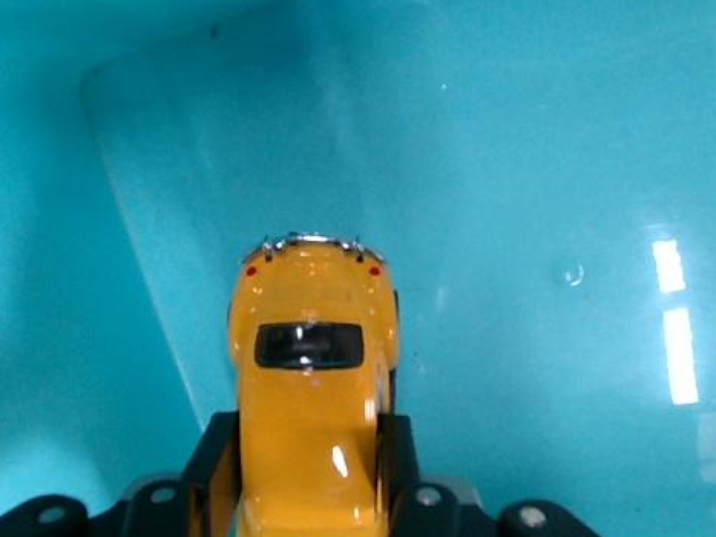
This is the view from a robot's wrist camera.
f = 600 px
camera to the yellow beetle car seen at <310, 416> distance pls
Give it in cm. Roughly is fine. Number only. 14
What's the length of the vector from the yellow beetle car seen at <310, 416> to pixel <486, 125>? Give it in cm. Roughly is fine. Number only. 11
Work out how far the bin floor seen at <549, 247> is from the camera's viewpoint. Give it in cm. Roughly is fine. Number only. 20
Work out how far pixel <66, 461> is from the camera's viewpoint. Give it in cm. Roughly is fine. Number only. 18
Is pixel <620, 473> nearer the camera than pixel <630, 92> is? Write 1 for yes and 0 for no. 0
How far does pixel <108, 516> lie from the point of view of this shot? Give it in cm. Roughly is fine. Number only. 12
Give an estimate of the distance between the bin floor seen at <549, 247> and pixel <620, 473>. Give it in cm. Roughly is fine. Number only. 9
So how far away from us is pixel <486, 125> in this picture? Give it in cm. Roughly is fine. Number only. 19
